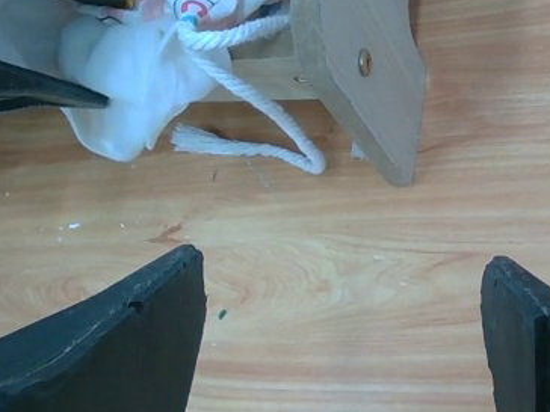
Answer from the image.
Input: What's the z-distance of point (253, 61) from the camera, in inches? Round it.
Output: It's about 11in away.
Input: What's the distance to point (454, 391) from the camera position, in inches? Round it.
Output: Roughly 12in.
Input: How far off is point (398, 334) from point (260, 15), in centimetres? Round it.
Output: I'd say 17cm.
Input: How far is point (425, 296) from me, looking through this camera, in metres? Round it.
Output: Close to 0.33m.
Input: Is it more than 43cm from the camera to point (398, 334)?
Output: No.
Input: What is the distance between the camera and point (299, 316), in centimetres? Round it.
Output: Somewhere near 36cm.
